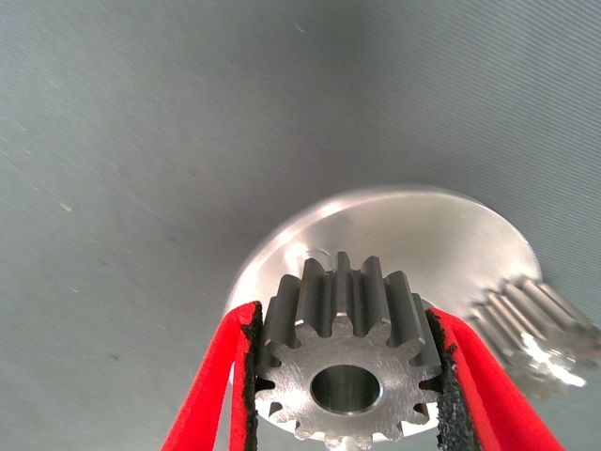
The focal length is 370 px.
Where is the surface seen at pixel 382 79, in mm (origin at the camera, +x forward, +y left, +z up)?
(116, -24, 48)

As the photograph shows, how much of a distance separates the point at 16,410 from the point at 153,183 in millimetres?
127

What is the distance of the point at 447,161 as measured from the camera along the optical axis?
13.1 centimetres

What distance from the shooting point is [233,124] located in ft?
0.383

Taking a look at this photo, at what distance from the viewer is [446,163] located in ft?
0.431

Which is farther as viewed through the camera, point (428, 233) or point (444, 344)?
point (428, 233)

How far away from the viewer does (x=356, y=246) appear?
0.136 meters

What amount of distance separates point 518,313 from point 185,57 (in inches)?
5.83

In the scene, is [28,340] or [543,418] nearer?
[28,340]

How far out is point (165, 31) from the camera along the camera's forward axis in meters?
0.103

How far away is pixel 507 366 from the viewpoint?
0.133m

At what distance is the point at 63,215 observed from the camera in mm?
123

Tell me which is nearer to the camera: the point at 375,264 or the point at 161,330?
the point at 375,264

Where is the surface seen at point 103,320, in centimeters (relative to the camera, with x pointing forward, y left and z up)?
(14.4, 8.1, -3.6)

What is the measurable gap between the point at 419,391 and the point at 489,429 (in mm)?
19

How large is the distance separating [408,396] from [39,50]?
13.2cm

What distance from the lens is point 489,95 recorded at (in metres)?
0.122

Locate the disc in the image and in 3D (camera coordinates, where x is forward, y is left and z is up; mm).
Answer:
(413, 236), at (137, -40, -3)

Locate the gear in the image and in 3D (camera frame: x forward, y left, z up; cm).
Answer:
(346,361), at (7.6, -0.8, -2.8)
